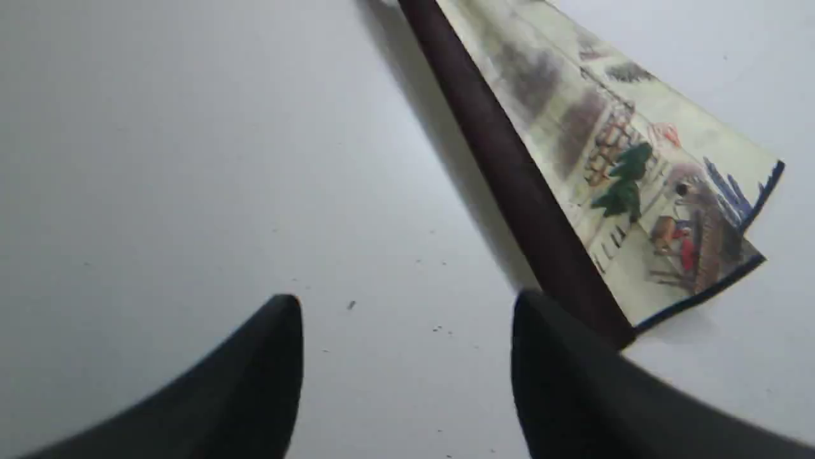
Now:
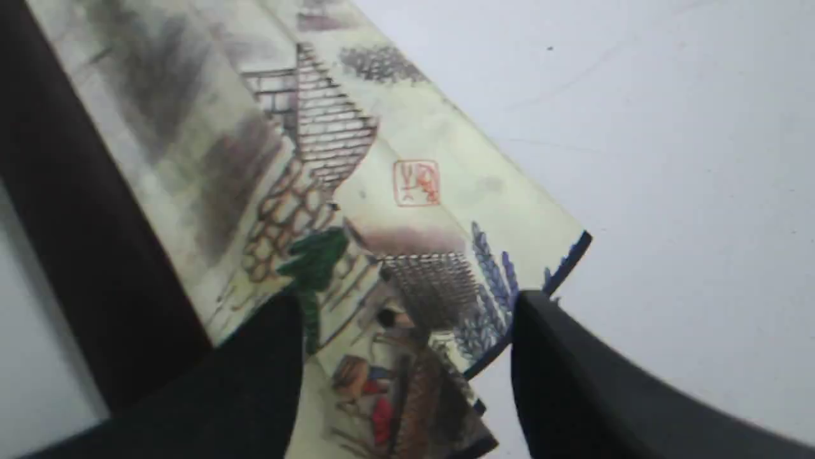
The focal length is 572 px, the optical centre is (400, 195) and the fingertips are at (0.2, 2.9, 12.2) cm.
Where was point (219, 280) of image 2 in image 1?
[569, 189]
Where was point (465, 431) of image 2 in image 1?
[743, 252]
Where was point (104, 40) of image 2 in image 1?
[500, 70]
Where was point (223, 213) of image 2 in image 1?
[571, 149]
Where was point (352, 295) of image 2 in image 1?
[659, 179]
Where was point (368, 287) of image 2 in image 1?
[668, 173]
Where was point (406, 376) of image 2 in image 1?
[700, 223]
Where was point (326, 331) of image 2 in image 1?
[644, 204]
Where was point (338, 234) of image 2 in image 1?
[646, 145]
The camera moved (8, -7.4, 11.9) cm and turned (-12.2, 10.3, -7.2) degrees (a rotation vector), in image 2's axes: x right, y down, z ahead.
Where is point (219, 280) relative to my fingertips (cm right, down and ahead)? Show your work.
Match in image 1: (569, 189)
Lens distortion: small
Without the rotation = (569, 189) rotated by (12.2, -10.3, 7.2) degrees = (471, 82)
Parallax in x = 471 − 219 = 252 px
Pixels from centre = 471 − 400 = 71 px
Depth = (focal length × move right − pixels from centre × move ahead) / parallax = (572 × 8 − 71 × 11.9) / 252 = (4576 − 844.9) / 252 = 3731.1 / 252 = 14.8 cm
Right of the camera = (x − centre x) × depth / focal length = (219 − 400) × 14.8 / 572 = -4.7 cm
Down from the camera = (y − centre y) × depth / focal length = (280 − 195) × 14.8 / 572 = 2.2 cm
From the fingertips = (right, down, depth) − fingertips = (-4.7, 2.2, 14.8) − (0.2, 2.9, 12.2) = (-4.9, -0.7, 2.6) cm
Would the fingertips close on that exact spot? no
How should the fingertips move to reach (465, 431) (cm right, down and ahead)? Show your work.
Match in image 1: (743, 252)
Lens distortion: small
Without the rotation = (743, 252) rotated by (12.2, -10.3, 7.2) degrees = (613, 163)
Parallax in y = 163 − 431 = -268 px
Pixels from centre = 163 − 195 = -32 px
Depth = (focal length × move down − pixels from centre × move ahead) / parallax = (572 × (-7.4) − (-32) × 11.9) / (-268) = (-4232.8 − (-380.8)) / (-268) = -3852 / (-268) = 14.4 cm
Right of the camera = (x − centre x) × depth / focal length = (465 − 400) × 14.4 / 572 = 1.6 cm
Down from the camera = (y − centre y) × depth / focal length = (431 − 195) × 14.4 / 572 = 5.9 cm
From the fingertips = (right, down, depth) − fingertips = (1.6, 5.9, 14.4) − (0.2, 2.9, 12.2) = (1.4, 3.0, 2.2) cm
Would the fingertips close on that exact spot? no
